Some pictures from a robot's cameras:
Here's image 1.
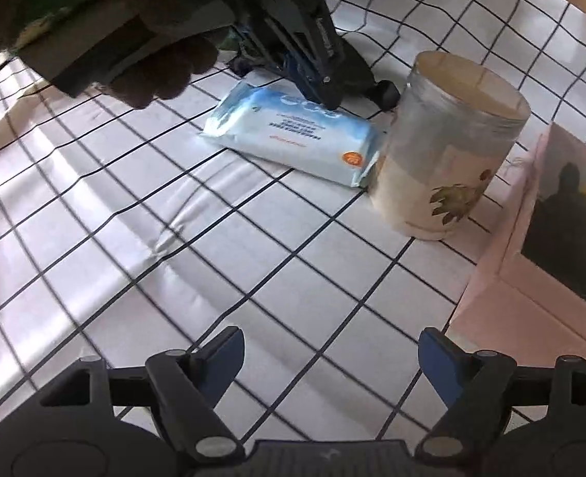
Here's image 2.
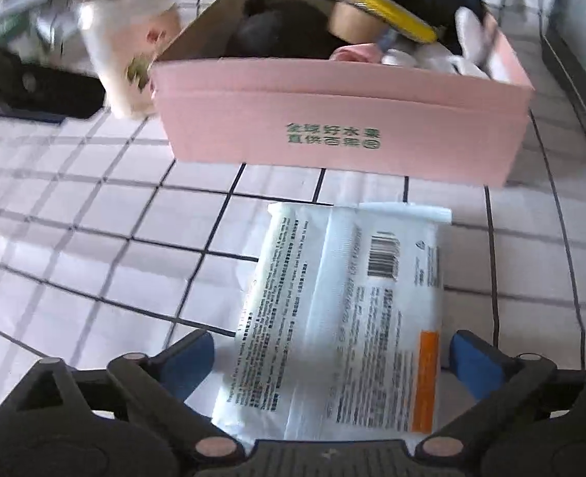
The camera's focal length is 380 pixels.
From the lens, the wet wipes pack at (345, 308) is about 6.4in away.
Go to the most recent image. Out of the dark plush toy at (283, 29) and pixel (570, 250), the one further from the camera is the dark plush toy at (283, 29).
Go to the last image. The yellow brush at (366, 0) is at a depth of 8.1in.
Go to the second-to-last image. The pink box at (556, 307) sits 6.1in from the camera.
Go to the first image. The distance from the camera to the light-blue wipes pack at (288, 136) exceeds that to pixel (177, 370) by 7.3in.
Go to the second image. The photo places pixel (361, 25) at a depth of 8.3in.
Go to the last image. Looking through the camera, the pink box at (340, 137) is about 8.2in away.
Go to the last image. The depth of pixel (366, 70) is 6.7in.
